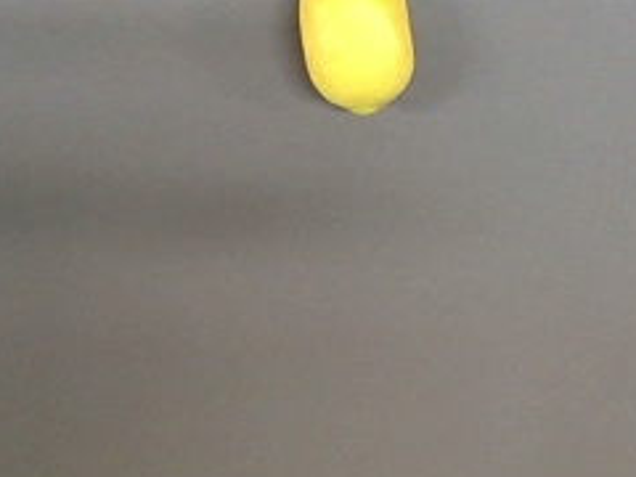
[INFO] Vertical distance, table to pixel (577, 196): 0.0 centimetres
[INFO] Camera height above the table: 58.8 centimetres
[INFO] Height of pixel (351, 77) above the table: 5.5 centimetres
